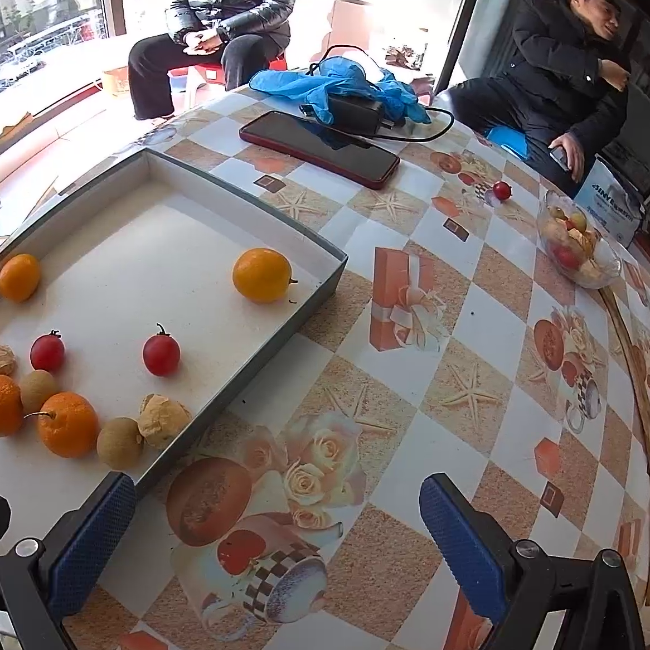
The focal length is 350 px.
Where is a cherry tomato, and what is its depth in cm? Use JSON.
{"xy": [159, 350], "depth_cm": 18.2}
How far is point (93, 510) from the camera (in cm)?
8.2
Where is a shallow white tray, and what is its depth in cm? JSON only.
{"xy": [144, 247], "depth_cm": 23.1}
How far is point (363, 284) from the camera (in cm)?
23.3
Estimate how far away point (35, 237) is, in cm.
20.5
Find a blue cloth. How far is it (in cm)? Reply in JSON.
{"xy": [307, 91], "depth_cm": 30.4}
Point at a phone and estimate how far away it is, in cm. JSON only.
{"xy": [311, 142], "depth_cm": 28.9}
